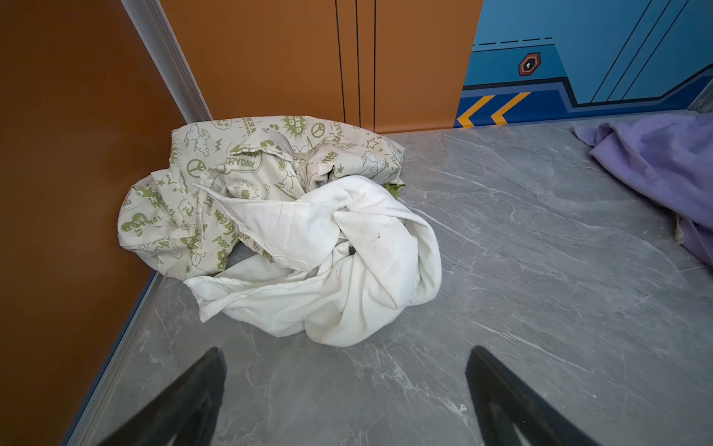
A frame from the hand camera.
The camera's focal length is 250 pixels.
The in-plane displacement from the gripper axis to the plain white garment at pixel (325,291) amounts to 25 mm to the left and 104 mm down.
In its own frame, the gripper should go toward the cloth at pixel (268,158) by 99 mm to the left and 10 mm up.
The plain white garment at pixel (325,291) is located 187 mm from the end effector's fingertips.
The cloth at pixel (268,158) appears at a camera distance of 315 mm.
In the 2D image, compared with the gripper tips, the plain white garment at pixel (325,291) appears higher.
